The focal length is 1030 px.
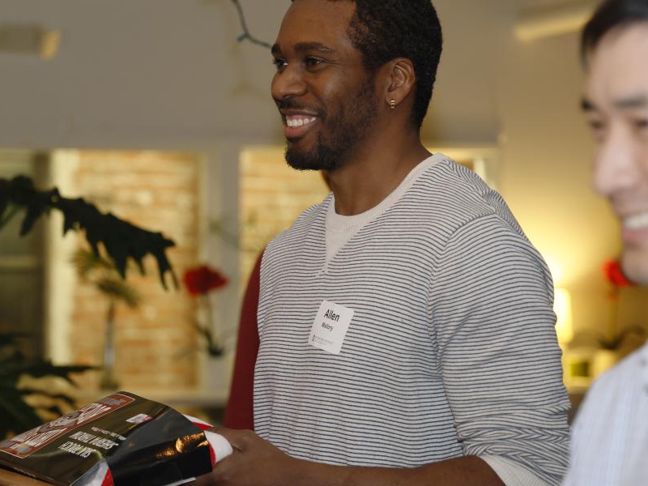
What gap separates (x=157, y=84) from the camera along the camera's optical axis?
5.29 metres

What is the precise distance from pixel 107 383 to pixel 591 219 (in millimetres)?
3040

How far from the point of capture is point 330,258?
5.71ft

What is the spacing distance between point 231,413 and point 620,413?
1140mm

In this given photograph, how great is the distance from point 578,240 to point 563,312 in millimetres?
484

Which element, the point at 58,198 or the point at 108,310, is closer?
the point at 58,198

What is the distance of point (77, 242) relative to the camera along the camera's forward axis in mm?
5934

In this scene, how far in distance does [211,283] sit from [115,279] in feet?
2.00

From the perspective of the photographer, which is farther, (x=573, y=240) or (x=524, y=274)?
(x=573, y=240)

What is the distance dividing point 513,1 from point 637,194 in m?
5.27

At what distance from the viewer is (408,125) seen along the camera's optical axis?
1804mm

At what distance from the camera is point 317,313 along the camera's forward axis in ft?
5.53

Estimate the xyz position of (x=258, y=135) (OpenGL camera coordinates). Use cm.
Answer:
(-35, 57, -547)

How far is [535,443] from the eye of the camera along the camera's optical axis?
1.50 metres

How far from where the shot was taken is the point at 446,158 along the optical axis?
5.77 feet

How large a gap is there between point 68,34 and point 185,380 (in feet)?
6.98

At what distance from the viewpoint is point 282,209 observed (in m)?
5.85

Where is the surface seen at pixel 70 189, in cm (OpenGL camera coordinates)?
(-145, 30, -587)

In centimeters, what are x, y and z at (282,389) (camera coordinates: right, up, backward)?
(-7, -24, -172)

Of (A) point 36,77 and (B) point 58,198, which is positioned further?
(A) point 36,77

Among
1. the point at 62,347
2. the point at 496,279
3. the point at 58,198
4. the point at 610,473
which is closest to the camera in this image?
the point at 610,473

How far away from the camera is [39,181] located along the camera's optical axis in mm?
6029

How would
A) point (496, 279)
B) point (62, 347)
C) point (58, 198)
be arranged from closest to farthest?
1. point (496, 279)
2. point (58, 198)
3. point (62, 347)
